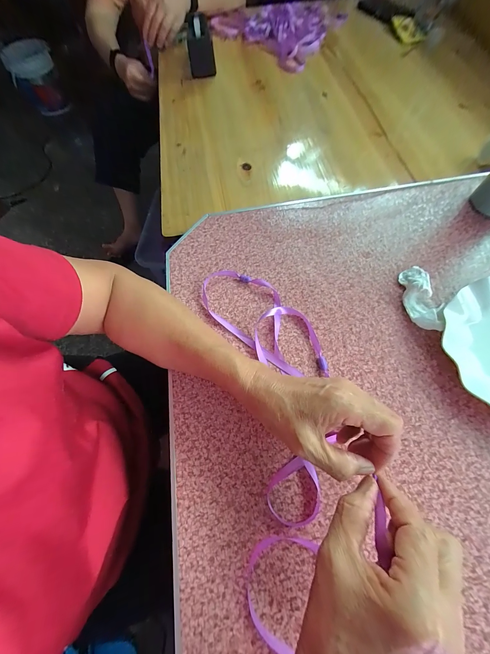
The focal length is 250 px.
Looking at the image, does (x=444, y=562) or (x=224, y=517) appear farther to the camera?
(x=224, y=517)

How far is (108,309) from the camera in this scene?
11.01 inches

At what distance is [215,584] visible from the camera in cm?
22.9

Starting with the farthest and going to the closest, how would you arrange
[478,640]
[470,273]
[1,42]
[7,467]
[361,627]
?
[1,42] > [470,273] > [478,640] > [7,467] > [361,627]

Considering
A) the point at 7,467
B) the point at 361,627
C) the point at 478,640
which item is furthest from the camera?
the point at 478,640

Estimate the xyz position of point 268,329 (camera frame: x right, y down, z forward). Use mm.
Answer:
(31, 3, 327)

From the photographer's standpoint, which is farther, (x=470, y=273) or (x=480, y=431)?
(x=470, y=273)

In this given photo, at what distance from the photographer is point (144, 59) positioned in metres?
0.78

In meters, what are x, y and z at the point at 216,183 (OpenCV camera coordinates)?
(-0.055, -0.280, 0.485)

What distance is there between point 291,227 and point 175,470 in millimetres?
360

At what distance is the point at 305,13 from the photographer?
630 mm

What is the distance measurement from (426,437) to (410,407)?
0.03 meters

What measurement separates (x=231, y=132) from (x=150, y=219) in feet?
1.98

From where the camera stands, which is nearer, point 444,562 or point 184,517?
point 444,562

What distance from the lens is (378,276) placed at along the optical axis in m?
0.35

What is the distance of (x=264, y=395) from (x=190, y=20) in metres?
0.86

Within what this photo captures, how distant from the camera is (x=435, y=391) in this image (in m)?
0.29

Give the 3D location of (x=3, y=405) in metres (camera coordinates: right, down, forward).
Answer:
(-0.167, 0.054, 0.173)

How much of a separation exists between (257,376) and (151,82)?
945mm

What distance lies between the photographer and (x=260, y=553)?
23.6 cm

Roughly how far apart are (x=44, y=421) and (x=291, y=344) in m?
0.26

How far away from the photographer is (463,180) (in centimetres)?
40.4

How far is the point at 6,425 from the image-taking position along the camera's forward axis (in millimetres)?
171
